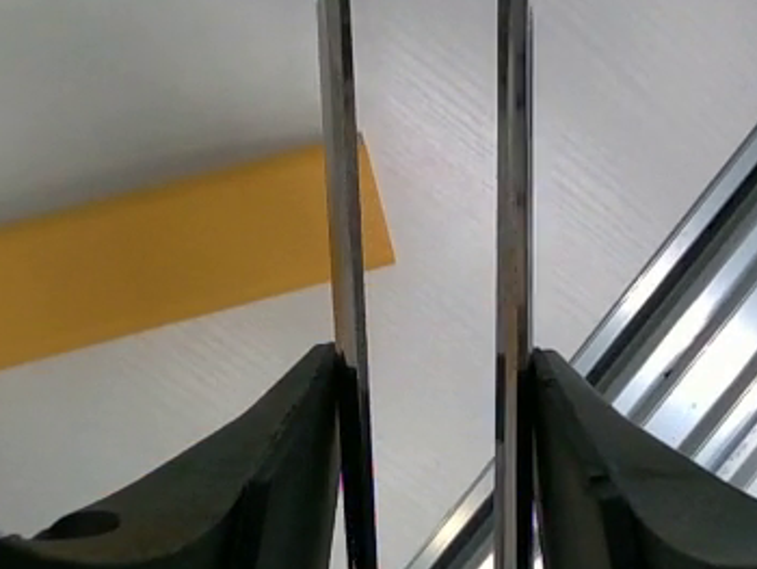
The left/right displacement of the long orange-yellow bar relative to the tool tip is 0.124 metres left.
The approach depth from the fingertips to the long orange-yellow bar is about 0.107 metres.
